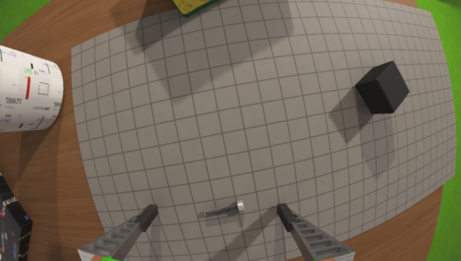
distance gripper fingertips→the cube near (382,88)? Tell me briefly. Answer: My estimate: 6.5 inches.
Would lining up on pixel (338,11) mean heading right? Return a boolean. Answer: true
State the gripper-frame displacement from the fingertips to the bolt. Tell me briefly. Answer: I'd say 0.3 inches right, 0.1 inches up and 0.1 inches back.
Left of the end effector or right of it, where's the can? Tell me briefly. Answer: Left, as far as I can tell.
